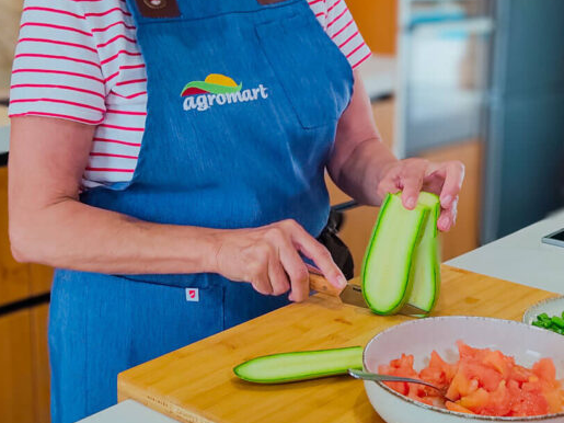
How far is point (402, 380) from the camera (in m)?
0.810
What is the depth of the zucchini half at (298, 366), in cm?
90.3
